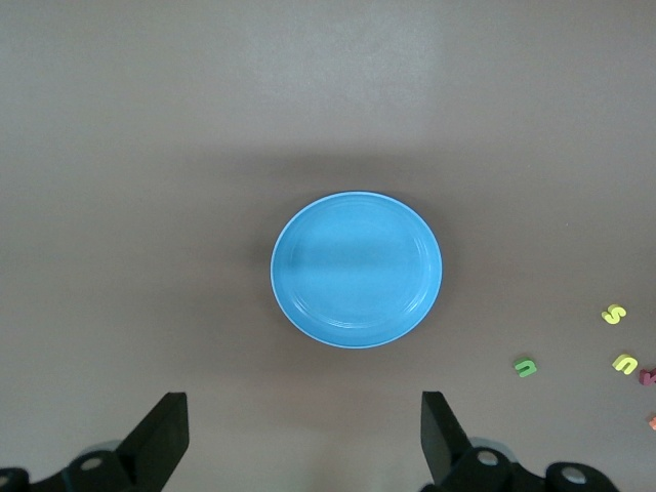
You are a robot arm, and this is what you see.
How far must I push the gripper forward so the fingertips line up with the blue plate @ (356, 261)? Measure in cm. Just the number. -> 31.2
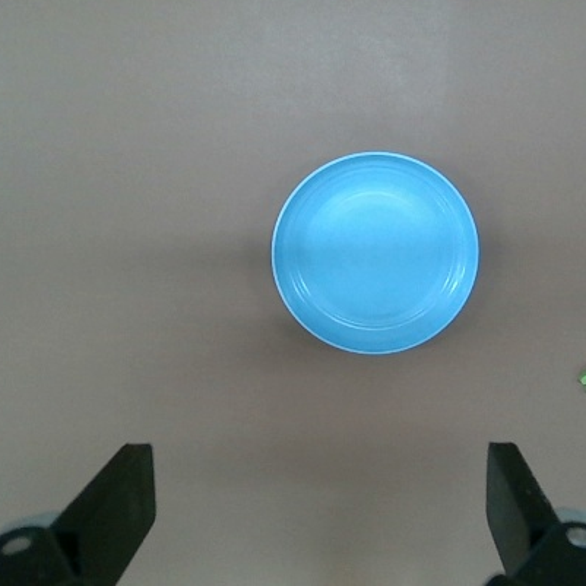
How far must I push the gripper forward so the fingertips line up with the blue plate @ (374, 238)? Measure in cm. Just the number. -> 39.7
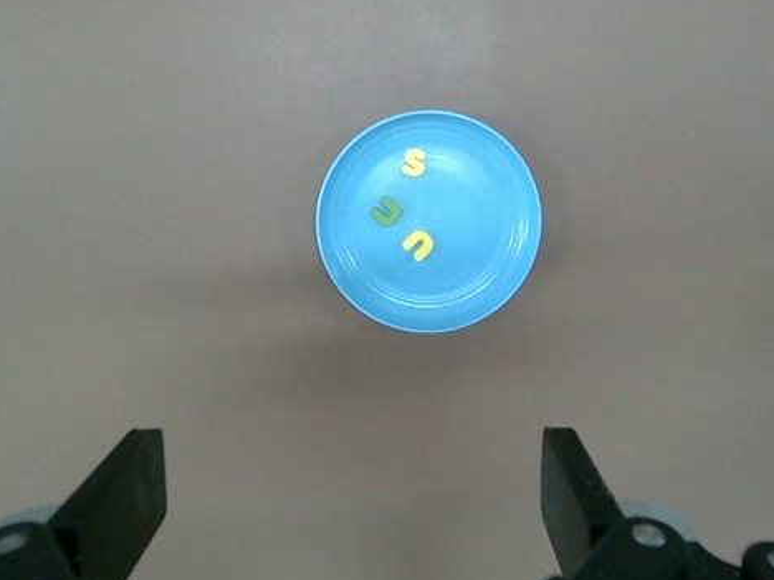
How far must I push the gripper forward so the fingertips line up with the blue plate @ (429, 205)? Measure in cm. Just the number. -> 41.8
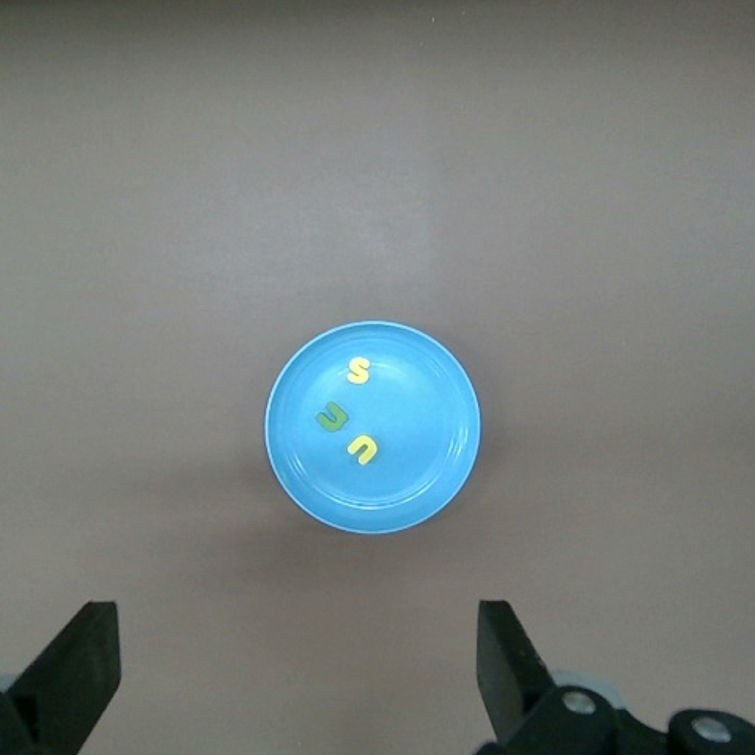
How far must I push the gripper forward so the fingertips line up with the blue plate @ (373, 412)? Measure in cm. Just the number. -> 41.4
